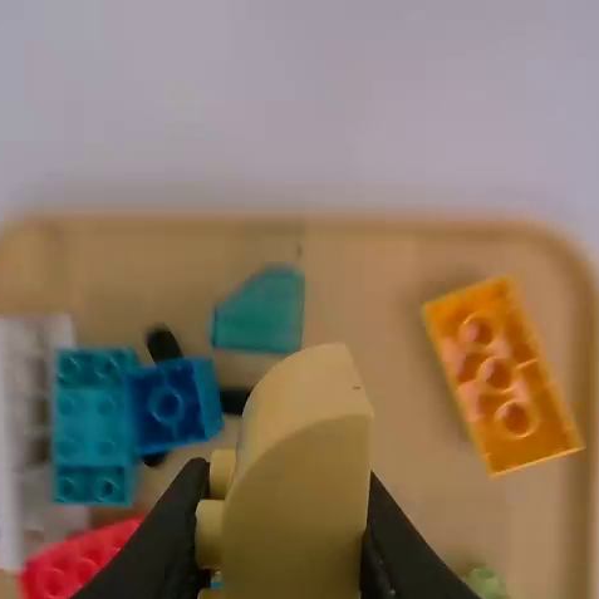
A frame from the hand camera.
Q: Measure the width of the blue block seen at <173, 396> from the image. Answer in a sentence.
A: I'd say 3.5 cm.
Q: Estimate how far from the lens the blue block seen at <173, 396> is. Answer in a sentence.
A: The camera is 19.2 cm from the blue block seen at <173, 396>.
